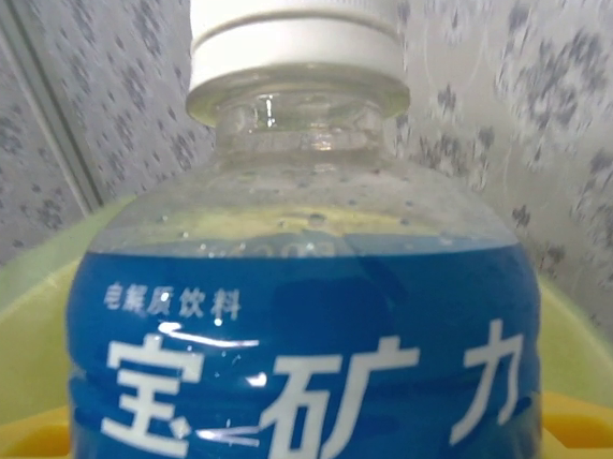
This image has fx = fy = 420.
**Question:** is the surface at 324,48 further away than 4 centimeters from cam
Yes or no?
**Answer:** Yes

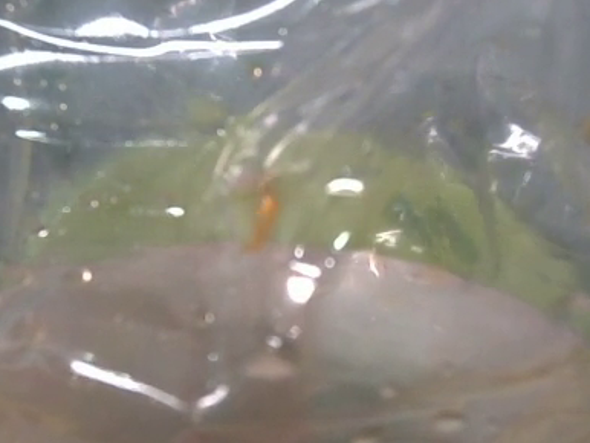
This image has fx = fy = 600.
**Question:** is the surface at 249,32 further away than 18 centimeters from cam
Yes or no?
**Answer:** Yes

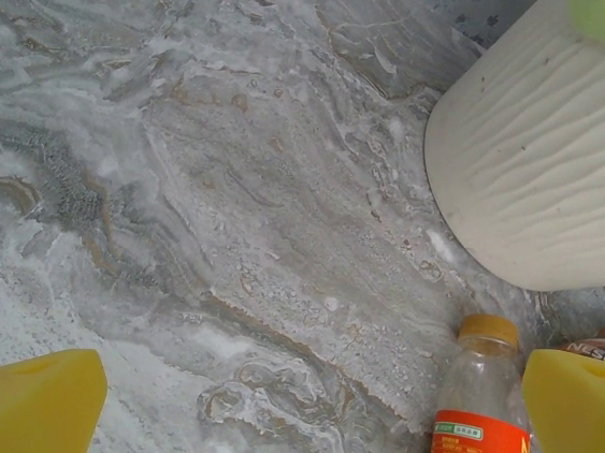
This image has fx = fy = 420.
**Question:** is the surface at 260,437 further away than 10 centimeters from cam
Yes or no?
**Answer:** Yes

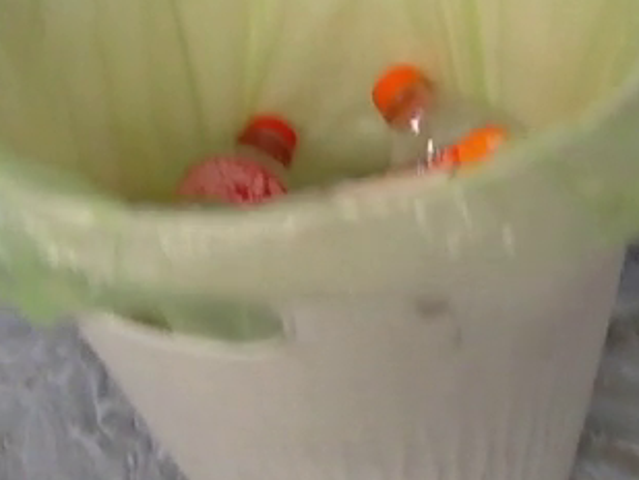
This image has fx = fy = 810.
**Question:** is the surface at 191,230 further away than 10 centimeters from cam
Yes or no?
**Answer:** Yes

